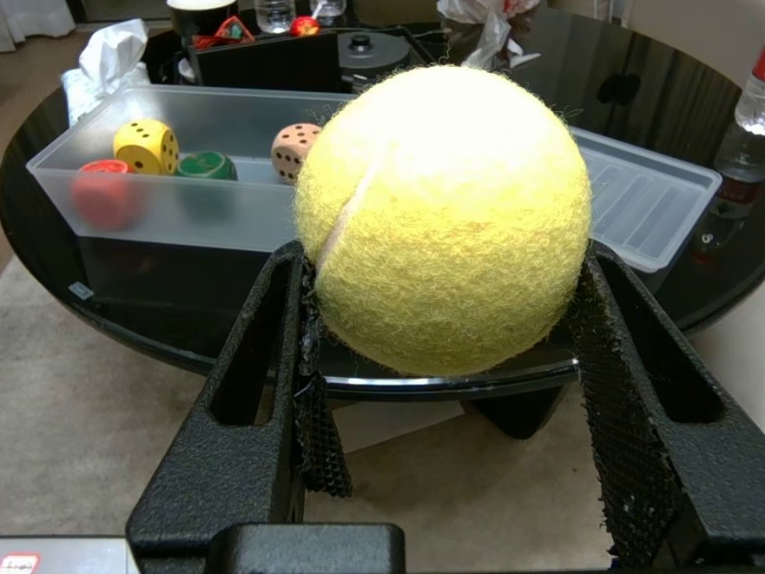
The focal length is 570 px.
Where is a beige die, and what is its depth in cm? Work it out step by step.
Pixel: (294, 139)
Edge pixels: (279, 173), (302, 123)
Apparent span = √((302 - 279)² + (173 - 123)²) = 55 px
Actual span ≈ 5.4 cm
Distance = focal length · actual span / apparent span = 570 · 5.4 / 55 = 56.0 cm
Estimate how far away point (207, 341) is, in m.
0.422
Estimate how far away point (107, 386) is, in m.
0.898
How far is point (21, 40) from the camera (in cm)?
204.0
